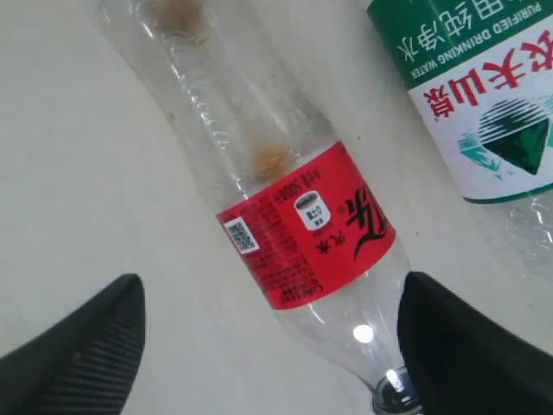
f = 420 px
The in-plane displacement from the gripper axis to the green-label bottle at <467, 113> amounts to 7.2 cm to the right and 4.3 cm up.
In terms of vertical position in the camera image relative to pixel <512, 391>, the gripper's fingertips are further up.
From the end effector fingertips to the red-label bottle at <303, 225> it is 4.2 cm.
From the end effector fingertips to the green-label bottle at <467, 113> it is 10.1 cm.
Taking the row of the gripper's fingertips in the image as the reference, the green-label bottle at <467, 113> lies above it.
